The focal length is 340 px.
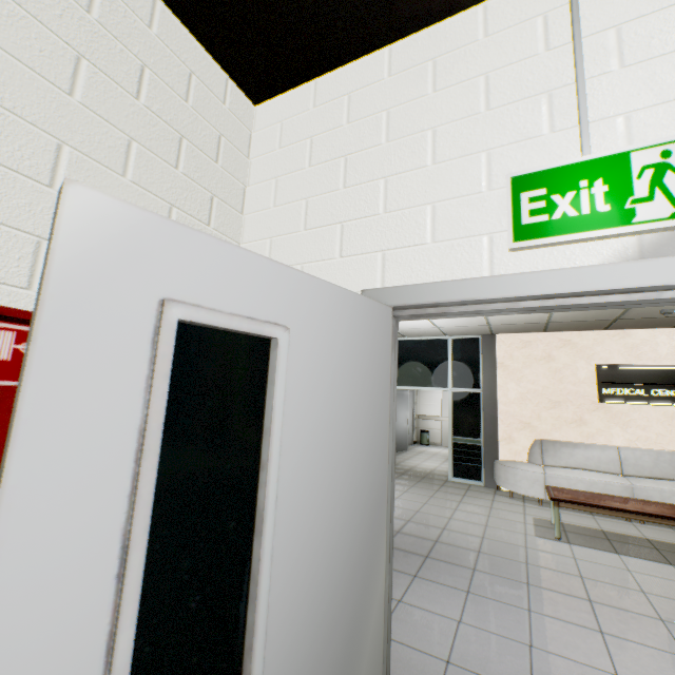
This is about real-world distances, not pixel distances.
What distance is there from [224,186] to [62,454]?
151 centimetres

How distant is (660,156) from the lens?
0.98 metres

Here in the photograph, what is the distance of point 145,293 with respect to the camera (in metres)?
0.64

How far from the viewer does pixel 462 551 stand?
4.02 m

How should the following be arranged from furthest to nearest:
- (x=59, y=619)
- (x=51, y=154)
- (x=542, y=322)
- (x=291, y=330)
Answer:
1. (x=542, y=322)
2. (x=51, y=154)
3. (x=291, y=330)
4. (x=59, y=619)

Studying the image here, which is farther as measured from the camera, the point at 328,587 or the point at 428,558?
the point at 428,558

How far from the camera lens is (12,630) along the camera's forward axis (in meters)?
0.48

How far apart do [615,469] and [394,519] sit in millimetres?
4252

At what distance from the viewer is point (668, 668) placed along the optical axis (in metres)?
2.35

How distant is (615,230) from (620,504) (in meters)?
5.13

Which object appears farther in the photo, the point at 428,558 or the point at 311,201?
the point at 428,558

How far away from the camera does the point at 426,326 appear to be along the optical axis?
7.18 m

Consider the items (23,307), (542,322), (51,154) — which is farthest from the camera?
(542,322)

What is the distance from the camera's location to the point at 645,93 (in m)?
1.05

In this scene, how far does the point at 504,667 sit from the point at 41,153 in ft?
12.1

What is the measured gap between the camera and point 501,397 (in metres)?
7.32

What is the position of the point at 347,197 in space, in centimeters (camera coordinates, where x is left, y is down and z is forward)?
(-5, -63, 152)

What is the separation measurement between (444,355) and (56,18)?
796 centimetres

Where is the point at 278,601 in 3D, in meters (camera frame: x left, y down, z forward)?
(0.14, 0.63, 0.81)

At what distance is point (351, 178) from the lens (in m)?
1.53

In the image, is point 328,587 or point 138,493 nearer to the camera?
point 138,493

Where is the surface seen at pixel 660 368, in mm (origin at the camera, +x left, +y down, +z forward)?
(-5893, 567, 6152)

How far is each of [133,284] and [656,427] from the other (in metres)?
8.38
